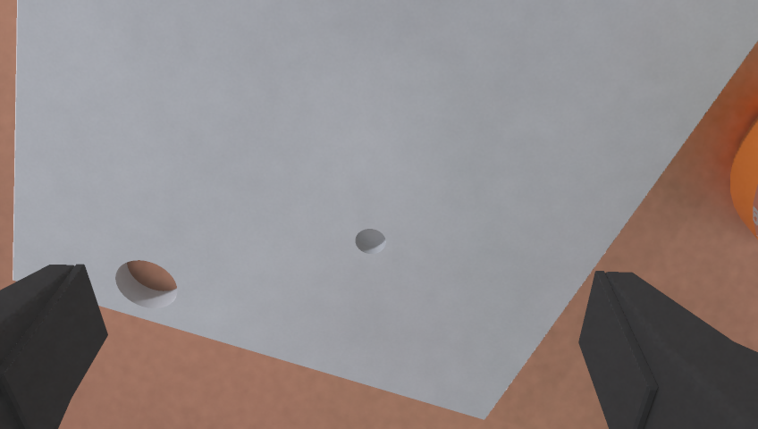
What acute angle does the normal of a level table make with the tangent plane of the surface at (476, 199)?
90 degrees

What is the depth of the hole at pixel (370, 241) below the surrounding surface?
0.4 cm

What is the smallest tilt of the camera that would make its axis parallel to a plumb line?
33 degrees

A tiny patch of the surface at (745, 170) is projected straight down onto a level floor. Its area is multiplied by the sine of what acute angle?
0 degrees

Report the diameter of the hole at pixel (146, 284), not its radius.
2.1 cm

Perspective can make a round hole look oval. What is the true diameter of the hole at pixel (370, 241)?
1.0 cm

